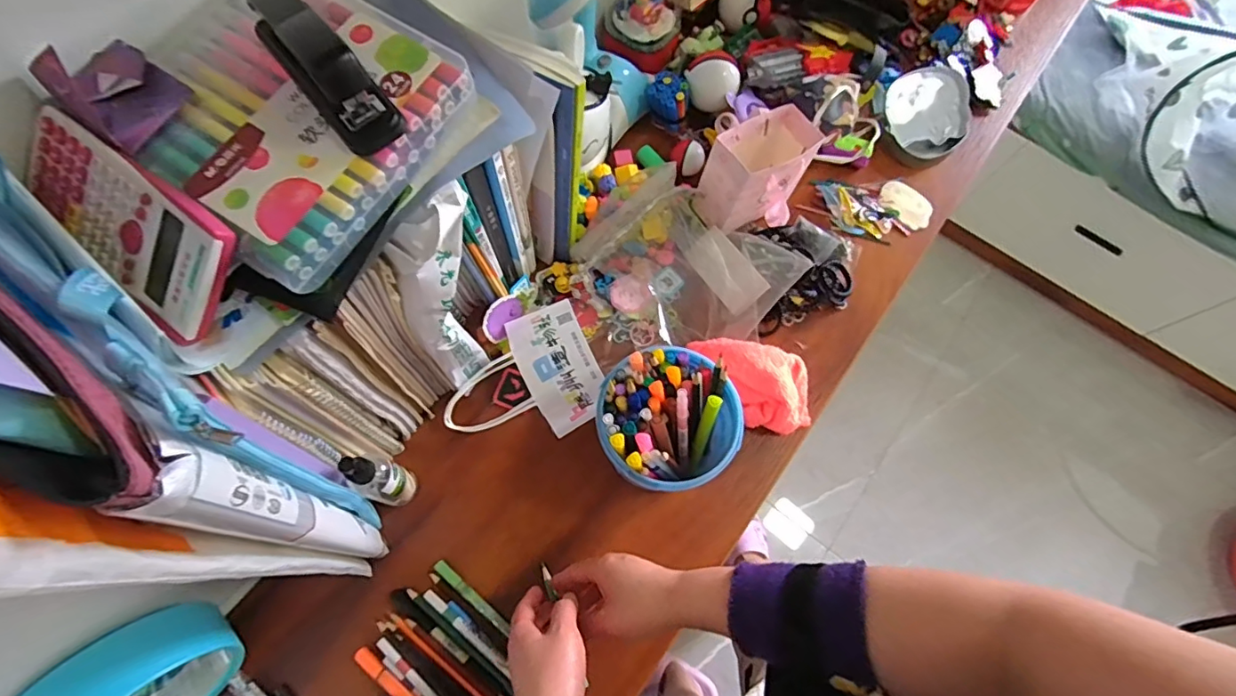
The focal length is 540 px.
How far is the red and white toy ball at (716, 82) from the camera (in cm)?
73.6
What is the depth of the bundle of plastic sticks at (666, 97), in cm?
73.5
